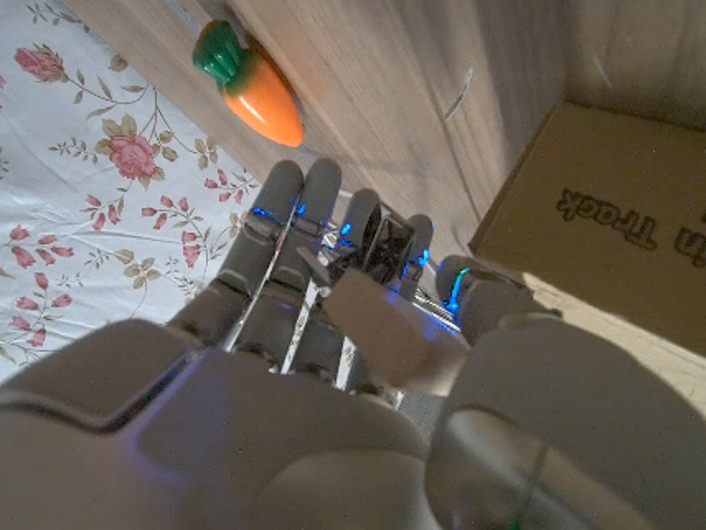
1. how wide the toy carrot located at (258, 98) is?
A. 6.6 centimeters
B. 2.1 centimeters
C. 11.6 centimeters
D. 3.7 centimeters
D
